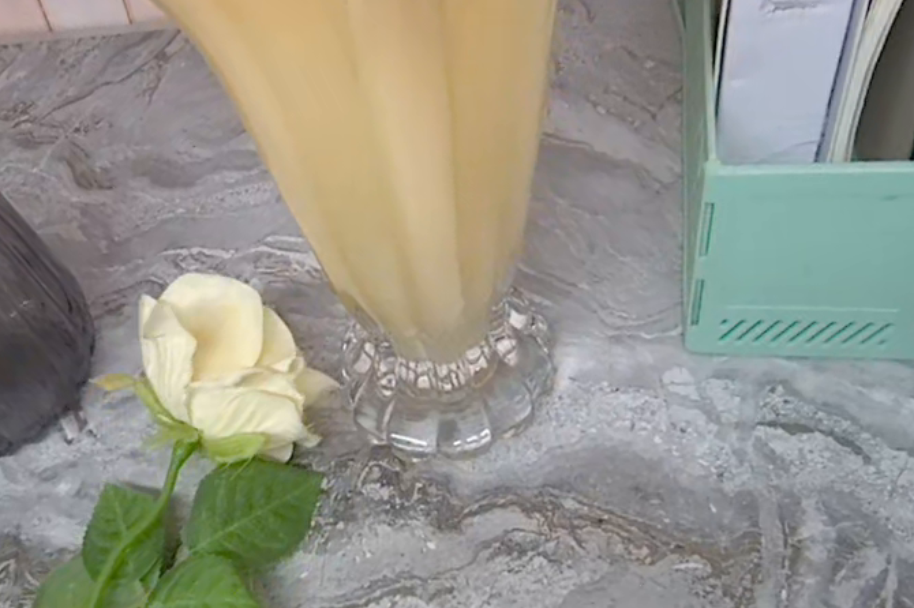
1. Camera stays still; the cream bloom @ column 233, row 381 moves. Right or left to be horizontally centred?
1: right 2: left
1
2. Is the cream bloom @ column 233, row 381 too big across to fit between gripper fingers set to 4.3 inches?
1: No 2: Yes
1
